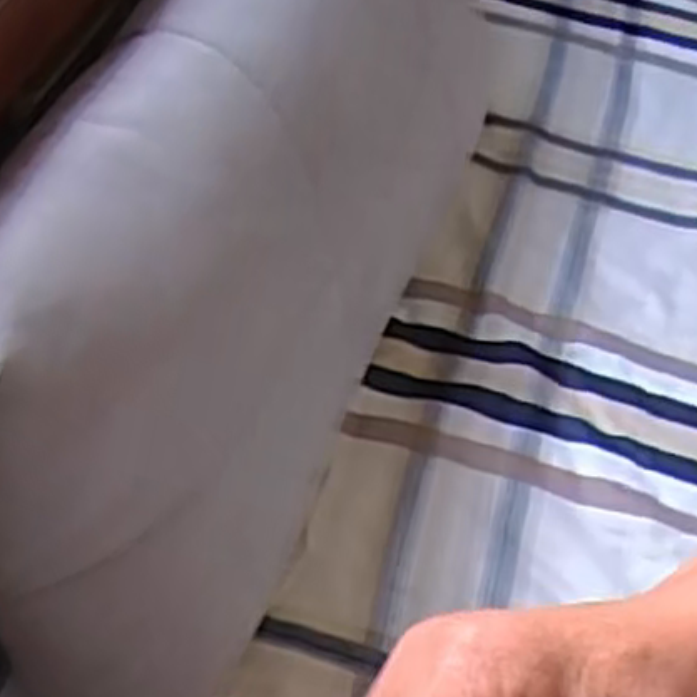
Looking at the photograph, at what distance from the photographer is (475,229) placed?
1.108 meters

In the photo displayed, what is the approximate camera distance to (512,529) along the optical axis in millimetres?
896

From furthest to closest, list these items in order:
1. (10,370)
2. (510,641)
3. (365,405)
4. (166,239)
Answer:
(365,405) > (166,239) > (10,370) > (510,641)

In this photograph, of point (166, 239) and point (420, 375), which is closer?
point (166, 239)

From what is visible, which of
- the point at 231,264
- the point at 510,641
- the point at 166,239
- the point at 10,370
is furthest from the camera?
the point at 231,264

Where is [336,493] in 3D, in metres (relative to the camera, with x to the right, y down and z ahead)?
(-0.009, 0.110, 0.905)

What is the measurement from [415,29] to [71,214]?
500 millimetres

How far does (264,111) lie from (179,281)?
148 mm

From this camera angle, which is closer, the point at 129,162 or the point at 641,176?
the point at 129,162

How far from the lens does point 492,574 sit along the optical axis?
2.877ft

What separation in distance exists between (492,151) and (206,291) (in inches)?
23.99

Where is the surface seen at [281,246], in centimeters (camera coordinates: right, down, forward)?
(-4.2, -6.4, 73.6)

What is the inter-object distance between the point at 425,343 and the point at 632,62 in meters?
0.519

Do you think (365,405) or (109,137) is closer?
(109,137)

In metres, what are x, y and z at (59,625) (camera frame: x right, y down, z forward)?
(-0.157, 0.150, 0.639)

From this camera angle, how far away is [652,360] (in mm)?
1035

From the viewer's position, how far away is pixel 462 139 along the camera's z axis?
114.6 cm

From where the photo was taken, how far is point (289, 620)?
2.754 feet

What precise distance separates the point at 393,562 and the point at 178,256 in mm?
348

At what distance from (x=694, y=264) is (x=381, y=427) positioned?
0.378 m

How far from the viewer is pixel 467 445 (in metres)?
0.942

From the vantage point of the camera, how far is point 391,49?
36.93 inches

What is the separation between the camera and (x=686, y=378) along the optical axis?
1.026m
